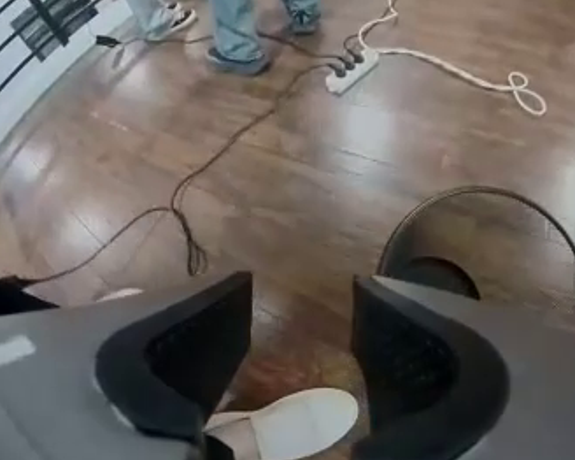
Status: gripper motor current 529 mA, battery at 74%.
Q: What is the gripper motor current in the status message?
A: The gripper motor current is 529 mA.
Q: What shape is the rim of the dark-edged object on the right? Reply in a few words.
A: Curved, like a circle
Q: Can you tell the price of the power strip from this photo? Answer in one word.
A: No
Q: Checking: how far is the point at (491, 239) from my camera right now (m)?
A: Approximately 0.454 m.
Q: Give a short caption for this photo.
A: Gripper above a wooden floor with cables
